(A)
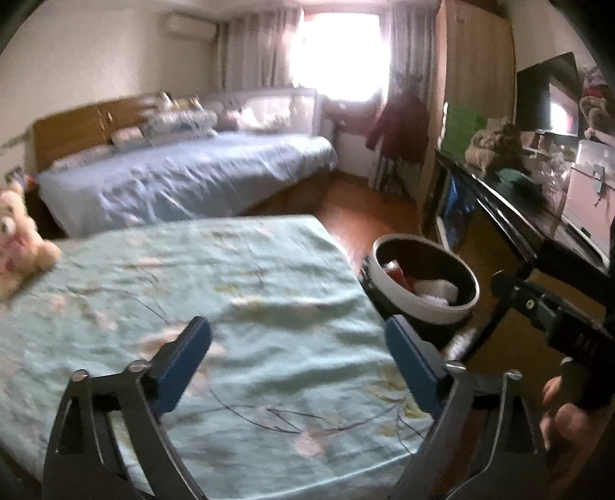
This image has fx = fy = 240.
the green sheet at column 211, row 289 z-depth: 0.322 metres
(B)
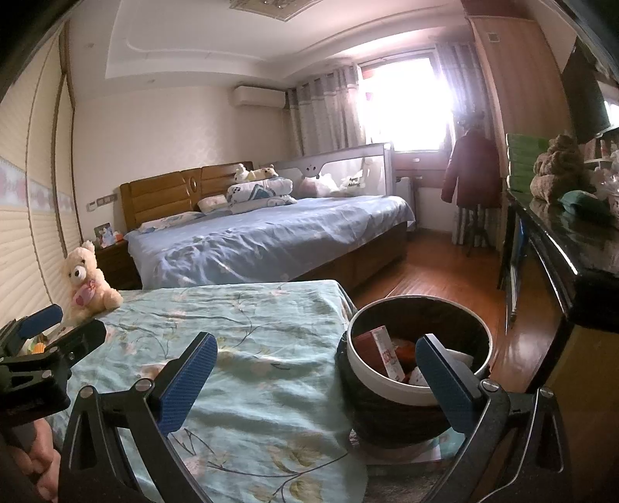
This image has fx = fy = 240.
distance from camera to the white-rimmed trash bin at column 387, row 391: 0.217 metres
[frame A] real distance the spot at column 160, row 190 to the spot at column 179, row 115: 1.371 metres
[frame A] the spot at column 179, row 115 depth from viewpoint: 1.477 metres
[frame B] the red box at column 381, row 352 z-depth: 0.280 metres
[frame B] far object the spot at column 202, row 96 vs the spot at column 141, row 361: The spot at column 202, row 96
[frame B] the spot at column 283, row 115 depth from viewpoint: 3.241 metres
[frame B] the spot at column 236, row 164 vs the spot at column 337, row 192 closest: The spot at column 337, row 192
